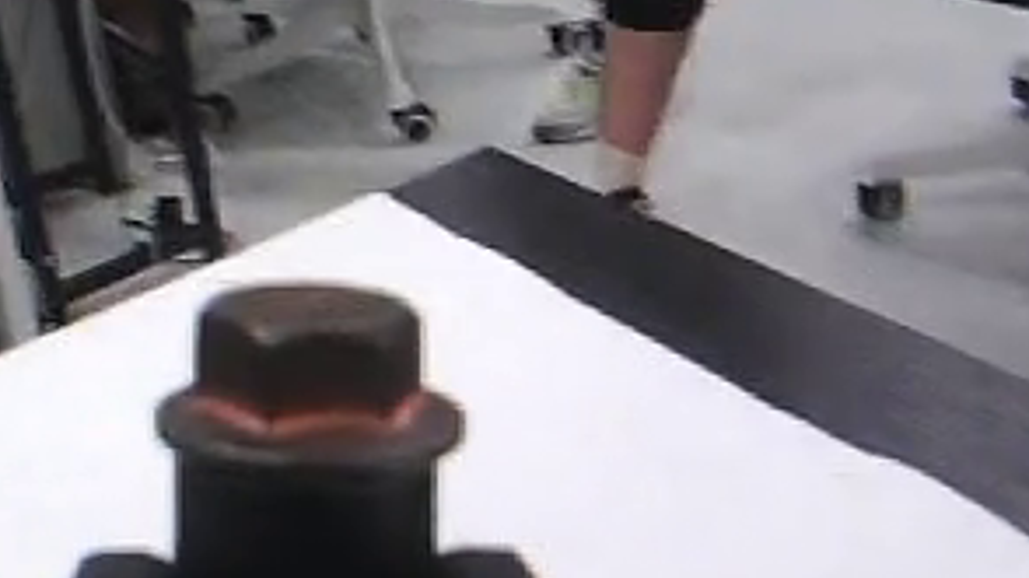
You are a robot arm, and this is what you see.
Question: What's your best estimate of how long the coppery bolt @ x=285, y=352 is?
Answer: Somewhere around 1.4 centimeters.

Question: How far does the coppery bolt @ x=285, y=352 lie from the point of view of this shot?
Answer: The coppery bolt @ x=285, y=352 sits about 10.7 centimeters away.

